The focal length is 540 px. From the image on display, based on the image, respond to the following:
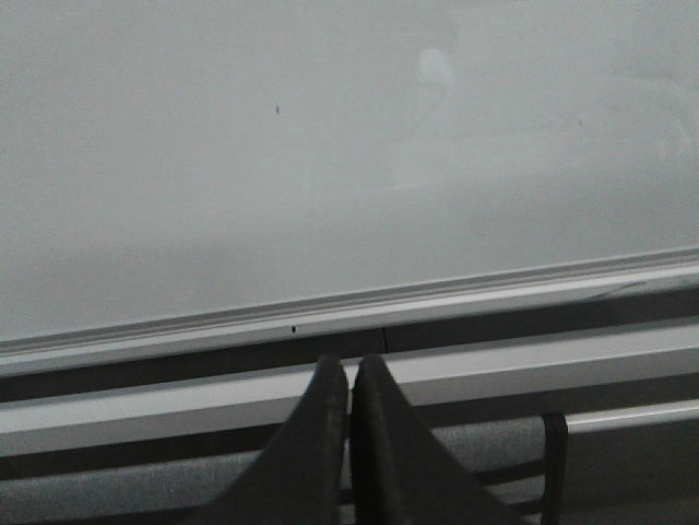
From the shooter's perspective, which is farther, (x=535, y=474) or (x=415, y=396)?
(x=535, y=474)

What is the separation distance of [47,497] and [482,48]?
305 mm

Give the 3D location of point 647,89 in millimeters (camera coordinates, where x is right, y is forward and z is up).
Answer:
(96, 175, 49)

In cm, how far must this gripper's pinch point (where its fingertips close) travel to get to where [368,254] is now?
9.3

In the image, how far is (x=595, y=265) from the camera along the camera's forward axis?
0.211 metres

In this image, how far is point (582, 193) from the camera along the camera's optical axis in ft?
0.637

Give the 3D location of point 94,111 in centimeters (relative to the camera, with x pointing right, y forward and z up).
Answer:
(-8.0, 17.0, 4.1)

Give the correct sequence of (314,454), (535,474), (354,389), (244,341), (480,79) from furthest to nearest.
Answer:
1. (535,474)
2. (244,341)
3. (480,79)
4. (354,389)
5. (314,454)

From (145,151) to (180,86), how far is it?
25mm

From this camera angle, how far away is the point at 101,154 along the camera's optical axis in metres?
0.178

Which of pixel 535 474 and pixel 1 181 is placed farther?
pixel 535 474

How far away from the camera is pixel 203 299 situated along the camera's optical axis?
21.4 cm

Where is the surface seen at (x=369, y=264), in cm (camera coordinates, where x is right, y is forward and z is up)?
(0.7, 20.7, -0.9)

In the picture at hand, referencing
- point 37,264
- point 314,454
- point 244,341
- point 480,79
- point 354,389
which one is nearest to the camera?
point 314,454

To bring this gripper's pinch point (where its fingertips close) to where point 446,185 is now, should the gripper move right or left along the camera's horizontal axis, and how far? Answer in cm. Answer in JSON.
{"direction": "right", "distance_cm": 3.4}

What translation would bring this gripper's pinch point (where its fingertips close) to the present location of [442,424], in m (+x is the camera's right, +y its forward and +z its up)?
(0.048, 0.163, -0.062)

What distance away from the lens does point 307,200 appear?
7.47 inches

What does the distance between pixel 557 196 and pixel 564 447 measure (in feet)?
0.520

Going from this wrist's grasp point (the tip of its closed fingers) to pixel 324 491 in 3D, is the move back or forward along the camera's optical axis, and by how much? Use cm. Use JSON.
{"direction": "back", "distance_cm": 5.0}

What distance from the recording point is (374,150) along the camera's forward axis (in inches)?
7.10

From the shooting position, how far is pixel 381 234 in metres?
0.200

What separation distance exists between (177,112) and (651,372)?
0.232 meters

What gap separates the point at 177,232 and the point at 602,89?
5.94 inches

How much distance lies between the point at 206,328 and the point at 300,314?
0.039 m

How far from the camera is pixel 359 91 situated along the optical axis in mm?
169

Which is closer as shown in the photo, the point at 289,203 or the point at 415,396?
the point at 289,203

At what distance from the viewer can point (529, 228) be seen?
201mm
